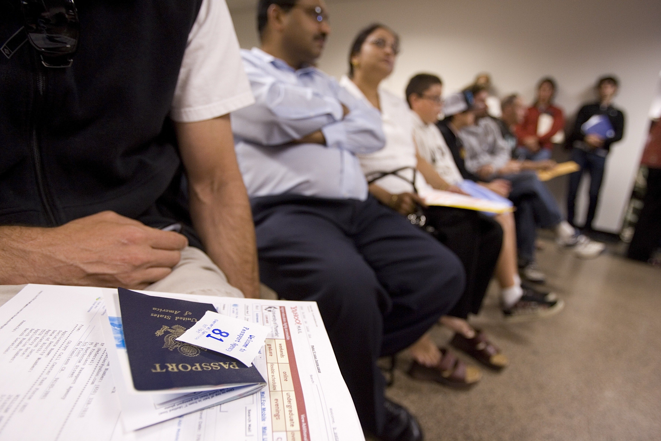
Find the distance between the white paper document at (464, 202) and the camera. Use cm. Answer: 115 centimeters
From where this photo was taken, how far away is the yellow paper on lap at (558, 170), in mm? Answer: 1949 millimeters
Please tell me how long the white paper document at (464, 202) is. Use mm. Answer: 257 millimeters
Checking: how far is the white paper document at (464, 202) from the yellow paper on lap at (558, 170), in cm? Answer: 108 centimeters
